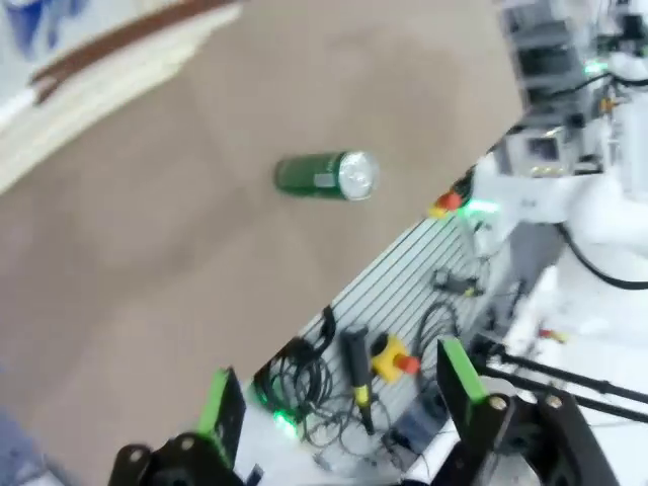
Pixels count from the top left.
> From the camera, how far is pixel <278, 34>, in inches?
17.3 in
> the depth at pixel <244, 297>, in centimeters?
46.3 cm
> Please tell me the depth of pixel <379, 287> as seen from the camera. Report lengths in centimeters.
82.2 cm
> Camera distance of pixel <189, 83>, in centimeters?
37.5 cm
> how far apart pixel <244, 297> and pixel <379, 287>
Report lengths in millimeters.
428 mm
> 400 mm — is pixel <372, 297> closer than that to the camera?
no
